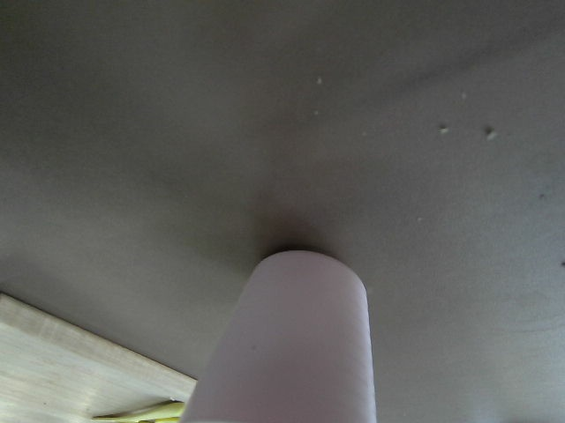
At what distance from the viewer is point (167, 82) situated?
0.125 metres

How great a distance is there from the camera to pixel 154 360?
338 mm

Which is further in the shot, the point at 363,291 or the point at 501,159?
the point at 363,291

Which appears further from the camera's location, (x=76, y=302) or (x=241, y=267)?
(x=76, y=302)

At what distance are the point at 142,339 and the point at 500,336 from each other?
24.3cm

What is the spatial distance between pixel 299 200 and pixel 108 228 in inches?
3.66

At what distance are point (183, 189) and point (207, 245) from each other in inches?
1.57

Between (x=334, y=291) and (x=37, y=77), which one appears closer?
(x=37, y=77)

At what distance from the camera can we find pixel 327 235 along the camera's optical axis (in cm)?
18.2

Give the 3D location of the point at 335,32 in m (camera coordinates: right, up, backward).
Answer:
(0.014, 0.047, -0.108)

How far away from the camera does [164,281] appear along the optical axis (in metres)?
0.227

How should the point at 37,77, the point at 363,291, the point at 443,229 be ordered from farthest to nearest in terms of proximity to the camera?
the point at 363,291, the point at 443,229, the point at 37,77

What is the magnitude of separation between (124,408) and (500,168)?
0.424 meters

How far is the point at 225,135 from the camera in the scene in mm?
140

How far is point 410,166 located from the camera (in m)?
0.145

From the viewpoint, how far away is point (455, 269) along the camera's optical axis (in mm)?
195

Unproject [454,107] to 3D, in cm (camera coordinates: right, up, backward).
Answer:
(5.2, 3.1, -12.4)

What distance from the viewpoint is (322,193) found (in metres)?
0.159

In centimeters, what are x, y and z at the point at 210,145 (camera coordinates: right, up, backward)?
(-2.6, 2.3, -14.4)

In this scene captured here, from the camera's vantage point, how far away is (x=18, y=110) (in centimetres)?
13.8

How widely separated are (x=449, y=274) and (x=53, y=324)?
25.3cm

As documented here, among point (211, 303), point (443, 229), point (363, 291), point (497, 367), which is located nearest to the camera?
point (443, 229)

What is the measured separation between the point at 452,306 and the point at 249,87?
0.557ft
